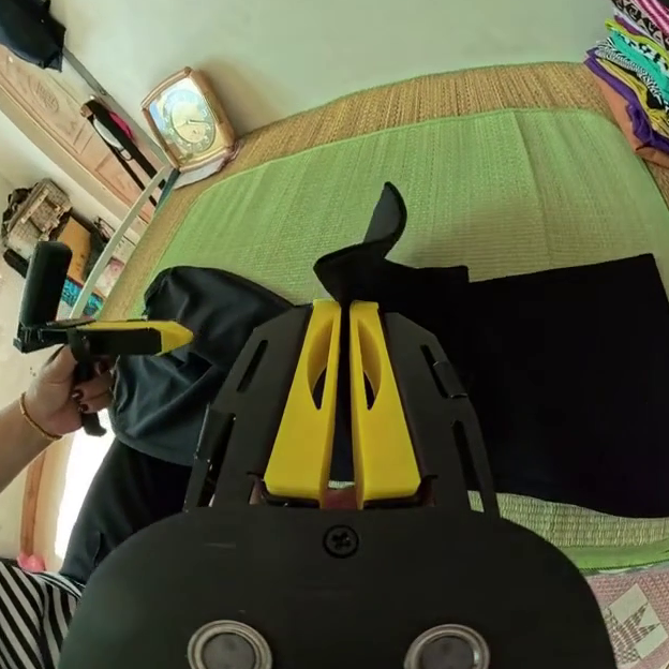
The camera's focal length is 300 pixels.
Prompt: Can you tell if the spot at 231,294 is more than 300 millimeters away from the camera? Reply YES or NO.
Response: YES

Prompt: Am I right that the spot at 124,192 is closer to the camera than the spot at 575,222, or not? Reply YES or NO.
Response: NO

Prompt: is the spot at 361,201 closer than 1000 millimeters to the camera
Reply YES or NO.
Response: YES

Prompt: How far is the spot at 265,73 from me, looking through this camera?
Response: roughly 698 millimeters

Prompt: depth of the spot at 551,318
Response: roughly 281 millimeters

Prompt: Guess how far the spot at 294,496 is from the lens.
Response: roughly 62 millimeters

